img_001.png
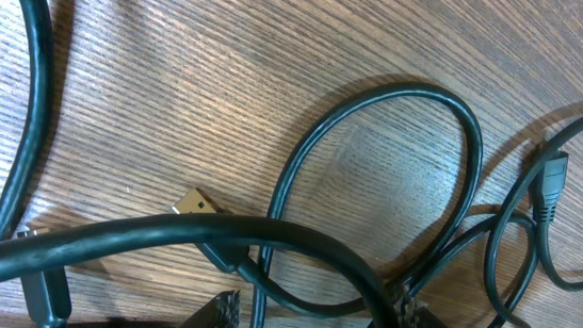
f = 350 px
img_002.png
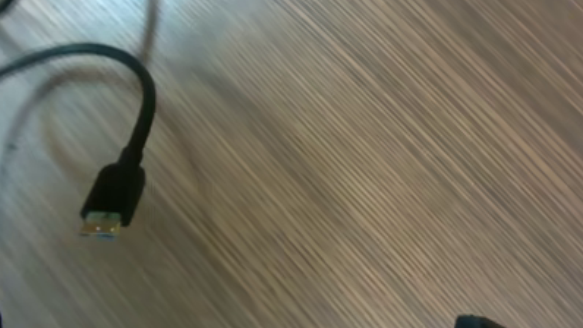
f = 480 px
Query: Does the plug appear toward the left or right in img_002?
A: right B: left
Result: B
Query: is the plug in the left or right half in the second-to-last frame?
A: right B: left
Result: A
